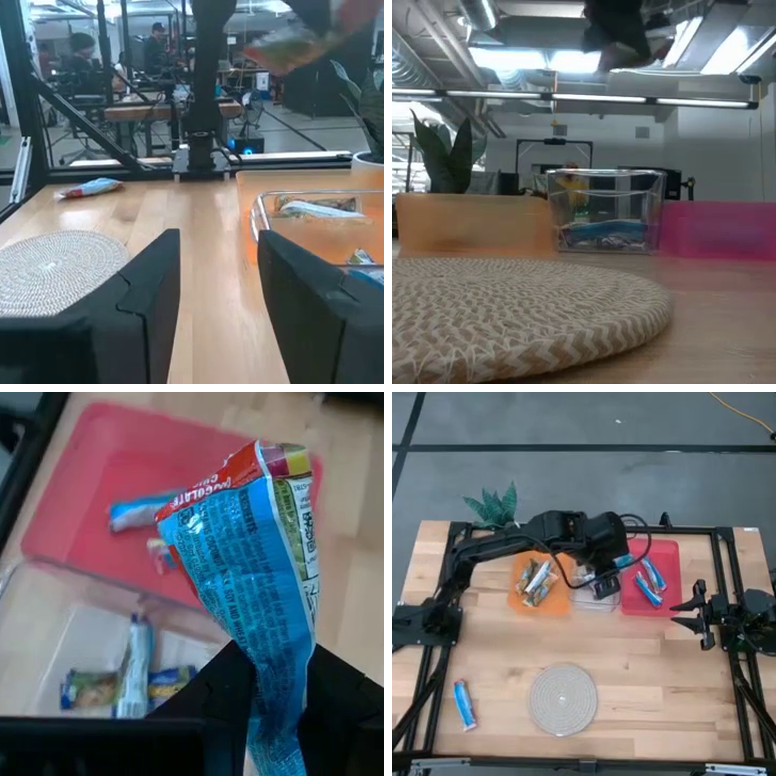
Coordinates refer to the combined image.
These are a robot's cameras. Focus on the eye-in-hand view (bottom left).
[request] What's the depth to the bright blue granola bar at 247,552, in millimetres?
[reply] about 73 mm
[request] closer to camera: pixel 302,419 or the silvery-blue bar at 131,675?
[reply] the silvery-blue bar at 131,675
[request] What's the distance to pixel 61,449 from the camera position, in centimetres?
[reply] about 42.8 cm
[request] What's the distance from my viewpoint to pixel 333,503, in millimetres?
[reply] about 411 mm
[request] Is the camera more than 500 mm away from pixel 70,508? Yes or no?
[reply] no
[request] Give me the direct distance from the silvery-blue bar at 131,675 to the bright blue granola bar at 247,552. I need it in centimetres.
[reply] about 28.1 cm
